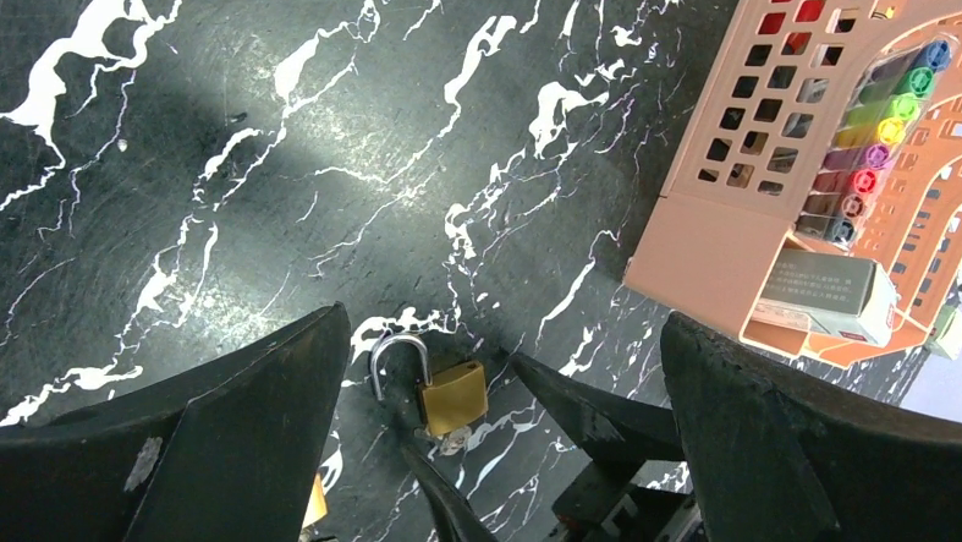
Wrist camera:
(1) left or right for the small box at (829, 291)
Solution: right
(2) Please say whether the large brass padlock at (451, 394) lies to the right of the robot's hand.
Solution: no
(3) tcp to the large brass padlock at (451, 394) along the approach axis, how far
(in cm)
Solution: 4.1 centimetres
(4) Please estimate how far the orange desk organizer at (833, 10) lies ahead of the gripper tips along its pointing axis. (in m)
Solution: 0.206 metres
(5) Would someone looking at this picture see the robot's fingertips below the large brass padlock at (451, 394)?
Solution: no
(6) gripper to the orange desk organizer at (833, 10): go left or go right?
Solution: right
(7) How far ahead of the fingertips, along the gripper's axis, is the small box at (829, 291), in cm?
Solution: 7.6 centimetres
